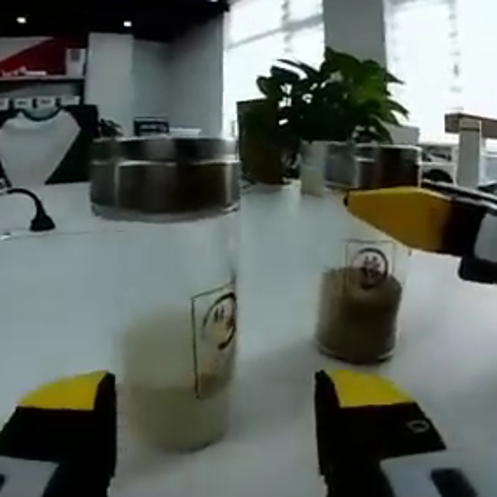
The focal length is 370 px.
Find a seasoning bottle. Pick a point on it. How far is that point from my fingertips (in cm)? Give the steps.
Where the fingertips would meet: at (212, 355), depth ≈ 12.4 cm
Seasoning bottle: at (166, 185), depth ≈ 10.7 cm
Ahead = object depth - fingertip depth = 10.7 - 12.4 = -1.7 cm
Right of the fingertips ≈ -1.3 cm
Down from the fingertips ≈ -5.9 cm
Total distance = sqrt(ahead^2 + right^2 + down^2) = sqrt((-1.7)^2 + (-1.3)^2 + (-5.9)^2) = 6.3 cm
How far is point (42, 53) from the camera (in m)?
4.34
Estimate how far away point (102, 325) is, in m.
0.23
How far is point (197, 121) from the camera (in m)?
4.74
